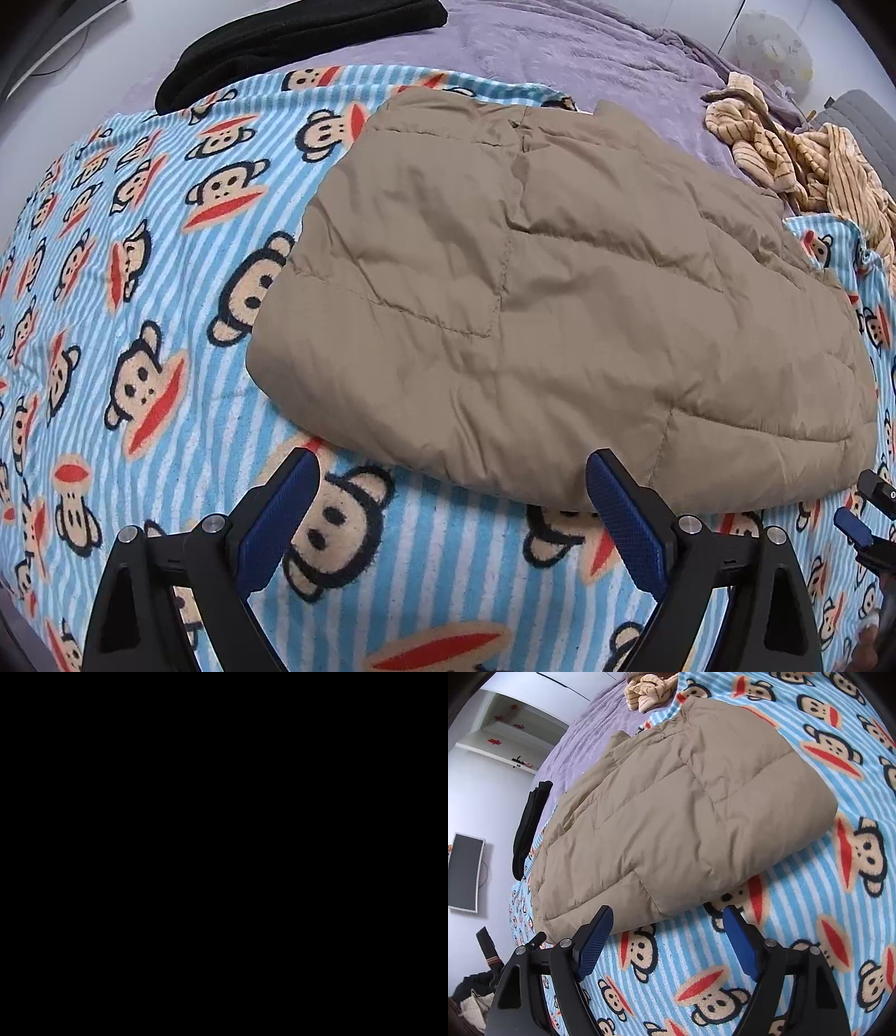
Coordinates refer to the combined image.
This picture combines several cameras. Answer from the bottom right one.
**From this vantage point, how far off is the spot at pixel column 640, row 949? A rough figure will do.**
8 inches

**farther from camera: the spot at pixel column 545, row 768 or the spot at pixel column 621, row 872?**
the spot at pixel column 545, row 768

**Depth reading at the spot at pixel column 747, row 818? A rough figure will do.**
4 inches

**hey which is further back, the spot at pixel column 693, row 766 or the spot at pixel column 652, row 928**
the spot at pixel column 652, row 928

